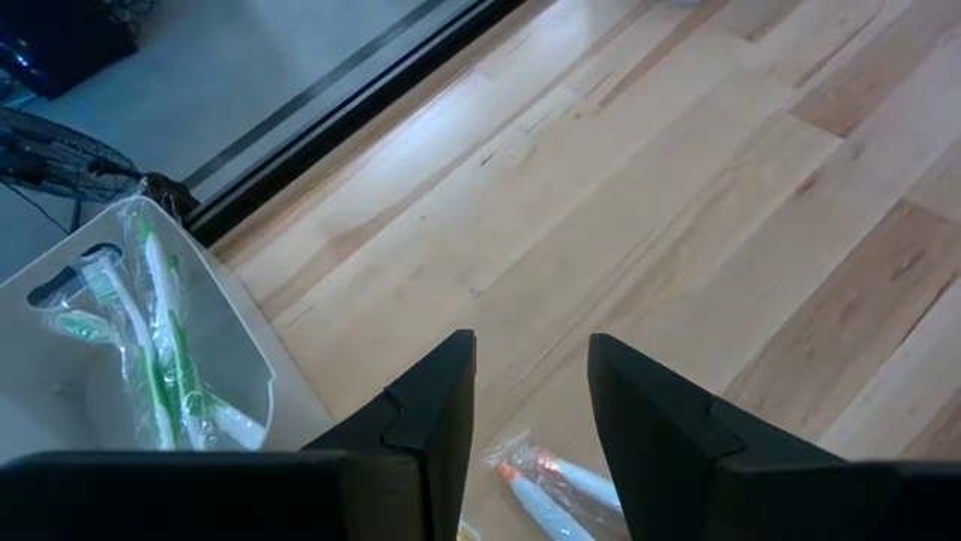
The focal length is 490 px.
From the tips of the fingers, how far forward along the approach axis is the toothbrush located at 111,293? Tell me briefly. The gripper's remaining advance to be level with the toothbrush located at 111,293 is 6.3 in.
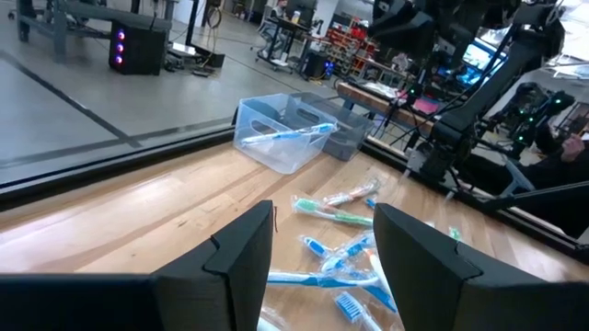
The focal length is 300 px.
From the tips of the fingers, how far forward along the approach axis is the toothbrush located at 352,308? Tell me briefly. The gripper's remaining advance to be level with the toothbrush located at 352,308 is 5.1 in.
